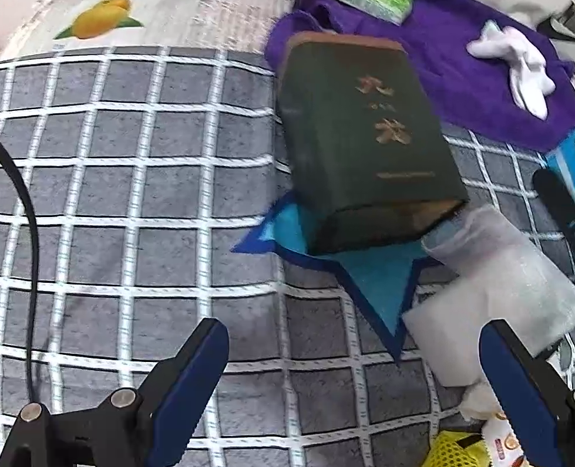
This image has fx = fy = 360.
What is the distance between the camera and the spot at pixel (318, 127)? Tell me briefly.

It's about 16.7 centimetres away.

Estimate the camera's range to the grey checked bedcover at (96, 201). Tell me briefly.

Estimated at 19.4 centimetres.

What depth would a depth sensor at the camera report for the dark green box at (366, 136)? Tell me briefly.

Its depth is about 16.6 centimetres.

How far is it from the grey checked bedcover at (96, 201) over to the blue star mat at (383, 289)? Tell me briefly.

Somewhere around 17.8 centimetres.

